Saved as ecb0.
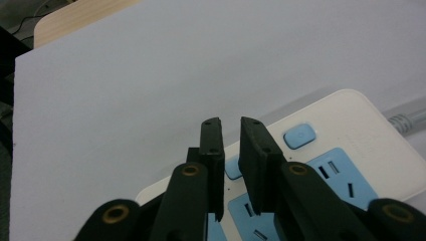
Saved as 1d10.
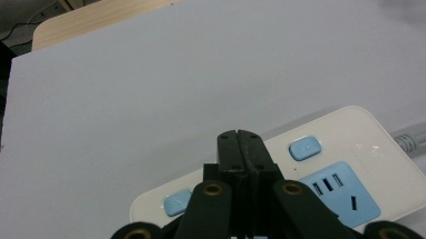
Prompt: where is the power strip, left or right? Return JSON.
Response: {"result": "right"}

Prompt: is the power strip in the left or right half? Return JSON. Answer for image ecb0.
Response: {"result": "right"}

